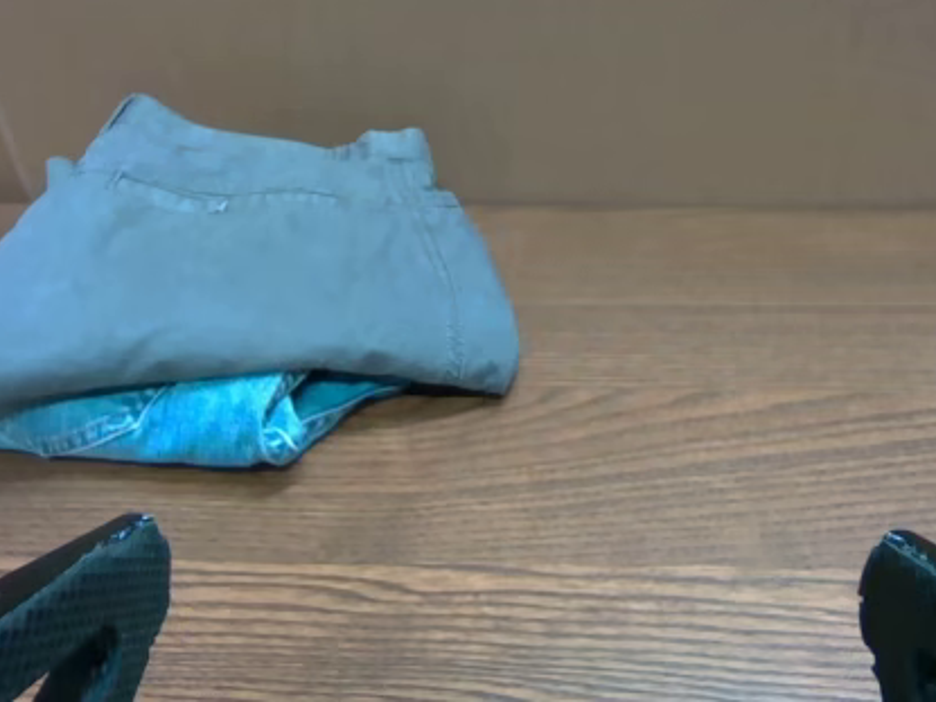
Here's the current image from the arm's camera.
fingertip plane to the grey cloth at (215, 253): 269 mm.
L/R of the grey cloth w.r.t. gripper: Left.
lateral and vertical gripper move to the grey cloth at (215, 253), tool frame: Left: 155 mm, then down: 70 mm.
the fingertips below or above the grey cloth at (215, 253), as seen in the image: Below.
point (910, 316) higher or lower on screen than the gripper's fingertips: Higher.
